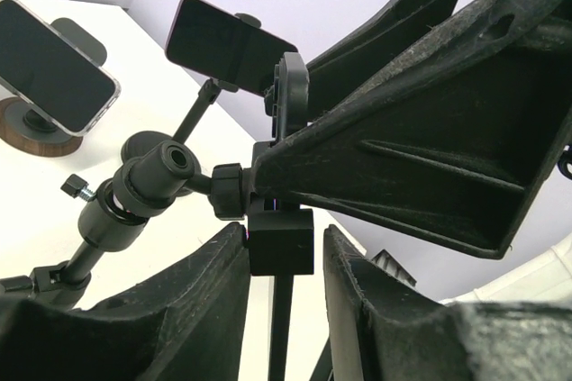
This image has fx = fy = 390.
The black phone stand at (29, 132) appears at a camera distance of 43 centimeters.
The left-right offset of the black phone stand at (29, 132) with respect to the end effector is 30 centimeters left.
